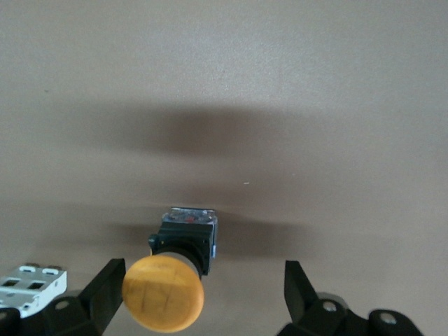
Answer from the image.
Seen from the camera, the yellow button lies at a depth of 12.2 cm.
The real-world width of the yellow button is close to 3.8 cm.
